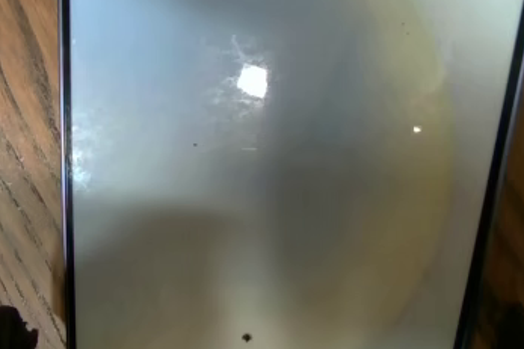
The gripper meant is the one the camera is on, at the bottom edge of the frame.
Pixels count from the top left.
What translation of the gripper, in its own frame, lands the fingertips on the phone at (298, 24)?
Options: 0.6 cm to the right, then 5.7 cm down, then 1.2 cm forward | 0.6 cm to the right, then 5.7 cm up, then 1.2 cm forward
0.6 cm to the right, then 5.7 cm up, then 1.2 cm forward
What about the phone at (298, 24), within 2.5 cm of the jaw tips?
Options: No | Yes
No
